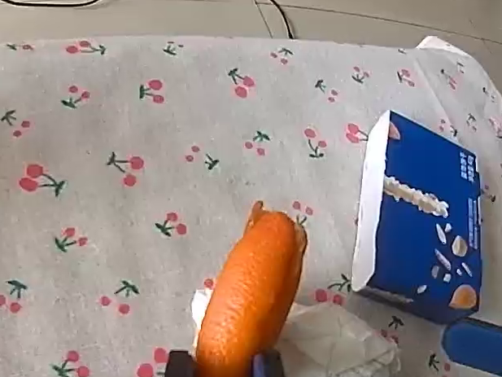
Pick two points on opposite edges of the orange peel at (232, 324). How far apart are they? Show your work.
True size ≈ 2.0 cm
Edges: (202, 316), (278, 337)
Apparent size = √((278 - 202)² + (337 - 316)²) = 79 px
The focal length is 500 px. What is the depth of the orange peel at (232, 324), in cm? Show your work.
Depth = focal length · true size / apparent size = 500 · 2.0 / 79 = 12.7 cm
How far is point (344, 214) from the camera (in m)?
0.227
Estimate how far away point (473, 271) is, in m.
0.206
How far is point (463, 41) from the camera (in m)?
0.952
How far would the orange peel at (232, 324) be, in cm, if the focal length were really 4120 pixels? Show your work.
Depth = focal length · true size / apparent size = 4120 · 2.0 / 79 = 104.3 cm
